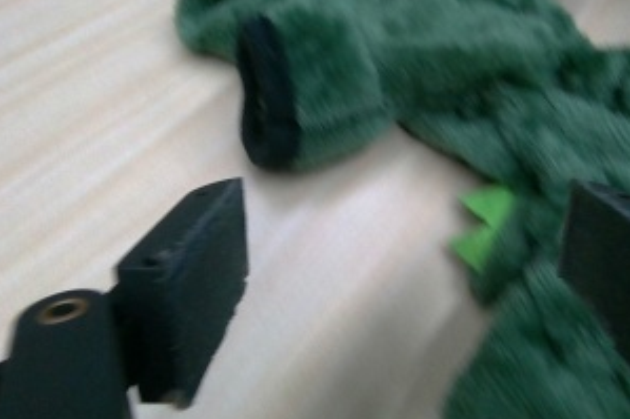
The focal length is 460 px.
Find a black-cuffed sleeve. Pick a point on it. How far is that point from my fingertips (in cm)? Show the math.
Where the fingertips would meet: at (403, 209), depth ≈ 11.4 cm
Black-cuffed sleeve: at (270, 93), depth ≈ 14.4 cm
Ahead = object depth - fingertip depth = 14.4 - 11.4 = 3.0 cm
Right of the fingertips ≈ -3.9 cm
Down from the fingertips ≈ -3.5 cm
Total distance = √(ahead² + right² + down²) = √(3.0² + (-3.9)² + (-3.5)²) = 6.0 cm
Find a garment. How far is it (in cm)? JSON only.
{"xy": [508, 62], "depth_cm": 16.1}
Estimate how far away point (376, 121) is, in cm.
16.3
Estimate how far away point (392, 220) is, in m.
0.165
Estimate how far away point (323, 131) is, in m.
0.154
